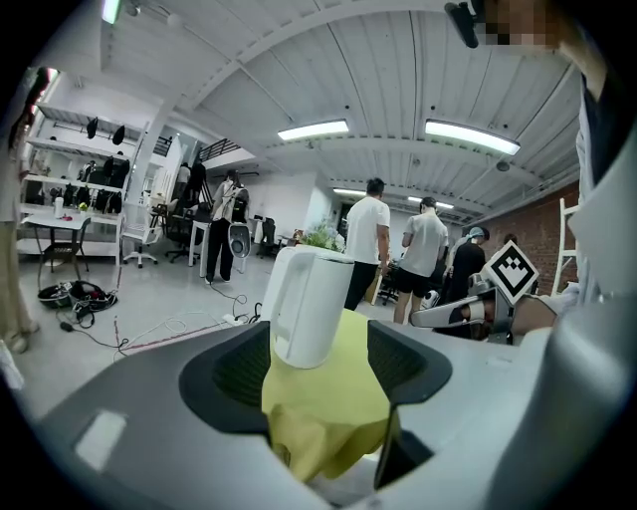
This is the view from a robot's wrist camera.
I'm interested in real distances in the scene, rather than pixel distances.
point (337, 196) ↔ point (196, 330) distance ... 543 cm
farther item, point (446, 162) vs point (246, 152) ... point (246, 152)
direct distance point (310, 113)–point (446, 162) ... 255 cm
